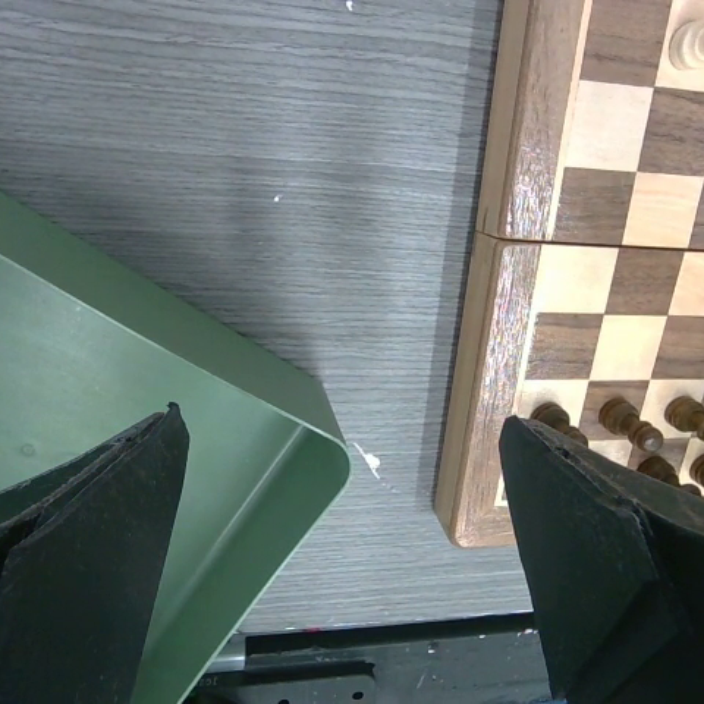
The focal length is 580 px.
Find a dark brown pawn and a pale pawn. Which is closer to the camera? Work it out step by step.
Dark brown pawn: at (619, 418), depth ≈ 24.6 cm
Pale pawn: at (701, 43), depth ≈ 19.5 cm
Compare the depths: 19.5 < 24.6
Closer: pale pawn
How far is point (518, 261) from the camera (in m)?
0.222
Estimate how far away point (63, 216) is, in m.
0.210
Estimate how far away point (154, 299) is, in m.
0.205
